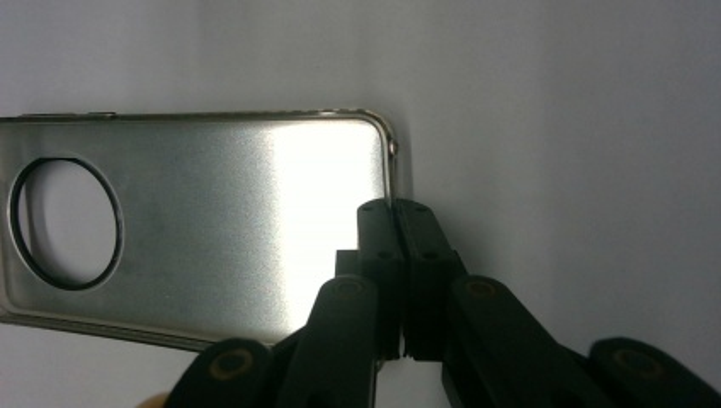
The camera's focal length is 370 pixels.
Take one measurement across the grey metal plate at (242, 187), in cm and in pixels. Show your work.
Actual size ≈ 8.2 cm
Edges: (194, 115), (198, 345)
Size in pixels = √((198 − 194)² + (345 − 115)²) = 230 px
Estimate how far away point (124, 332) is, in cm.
14.9
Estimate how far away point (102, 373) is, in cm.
16.0
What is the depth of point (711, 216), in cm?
8.9
